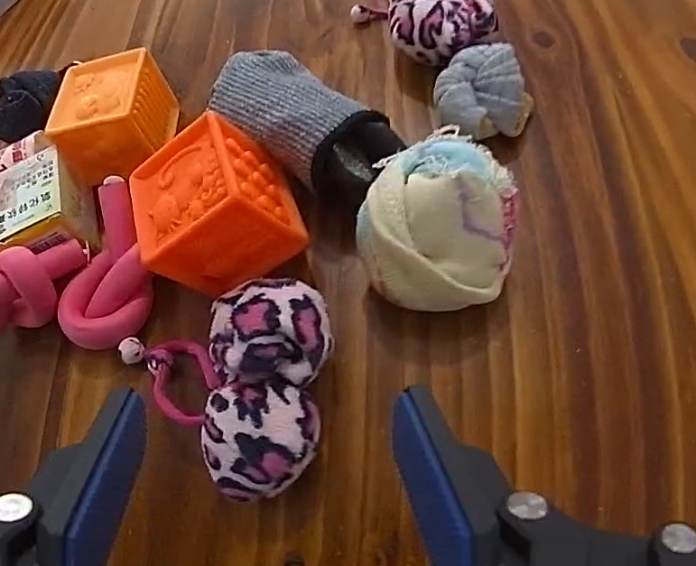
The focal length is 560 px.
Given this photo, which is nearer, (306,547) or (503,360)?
(306,547)

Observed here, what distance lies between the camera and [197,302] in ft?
0.837

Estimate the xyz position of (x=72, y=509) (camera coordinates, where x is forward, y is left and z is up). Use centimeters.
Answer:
(7.4, 4.2, -3.6)

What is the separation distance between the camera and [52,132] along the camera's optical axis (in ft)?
0.828

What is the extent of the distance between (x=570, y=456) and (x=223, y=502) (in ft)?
0.467

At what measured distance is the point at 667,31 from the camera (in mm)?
295

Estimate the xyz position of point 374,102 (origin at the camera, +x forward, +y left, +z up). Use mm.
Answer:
(295, -16, 99)

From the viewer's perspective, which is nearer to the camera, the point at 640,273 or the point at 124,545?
the point at 124,545

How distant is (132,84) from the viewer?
0.854ft

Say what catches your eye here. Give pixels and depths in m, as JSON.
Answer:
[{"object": "knotted pink foam tube", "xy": [38, 290], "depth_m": 0.230}]

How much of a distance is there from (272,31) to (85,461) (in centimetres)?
31.8

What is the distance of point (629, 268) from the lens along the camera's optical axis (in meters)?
0.234

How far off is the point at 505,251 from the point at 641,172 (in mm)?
106

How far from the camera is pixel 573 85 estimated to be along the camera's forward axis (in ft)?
0.932

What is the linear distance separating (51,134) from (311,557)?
0.240 meters

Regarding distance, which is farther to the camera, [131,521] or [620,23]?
[620,23]

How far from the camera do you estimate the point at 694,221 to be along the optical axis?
239mm

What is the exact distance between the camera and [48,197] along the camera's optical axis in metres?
0.241
